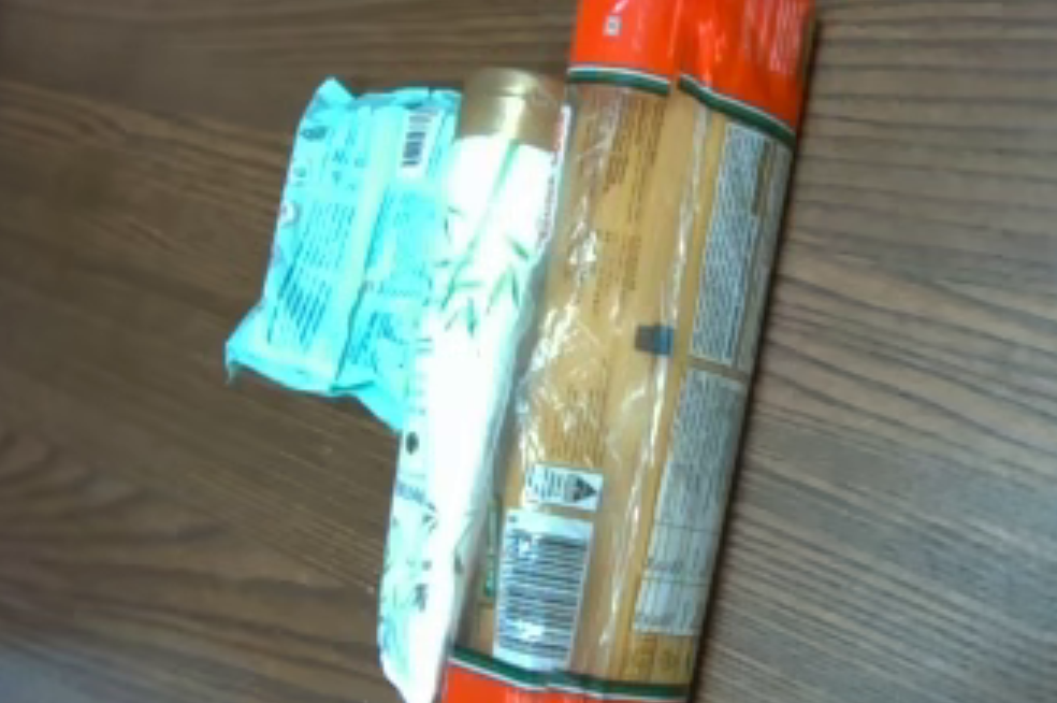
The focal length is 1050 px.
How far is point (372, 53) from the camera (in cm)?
43.5
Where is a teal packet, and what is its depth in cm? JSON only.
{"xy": [323, 336], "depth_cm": 37.9}
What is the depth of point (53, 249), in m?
0.499
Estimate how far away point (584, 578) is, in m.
0.306
